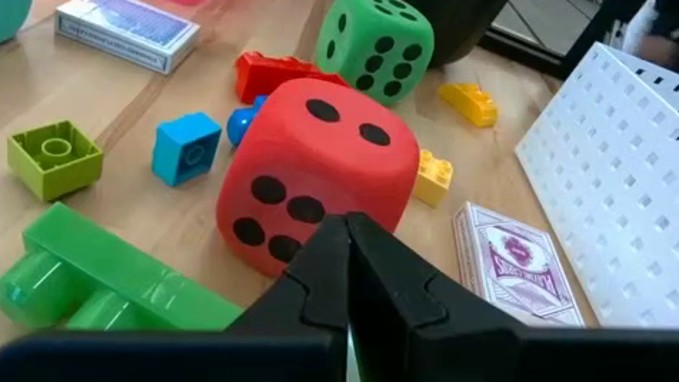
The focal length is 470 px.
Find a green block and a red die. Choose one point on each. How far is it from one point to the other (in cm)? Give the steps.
Green block: pixel (112, 282), depth ~ 17.2 cm
Red die: pixel (322, 175), depth ~ 19.5 cm
Difference across the image ~ 8.8 cm
Depth difference = 19.5 - 17.2 = 2.3 cm
Total distance = sqrt(difference across the image**2 + depth difference**2) = sqrt(8.8**2 + 2.3**2) = 9.1 cm
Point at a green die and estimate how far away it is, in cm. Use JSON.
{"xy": [373, 39], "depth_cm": 38.2}
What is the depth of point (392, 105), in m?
0.429
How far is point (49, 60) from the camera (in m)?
0.315
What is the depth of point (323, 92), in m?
0.240
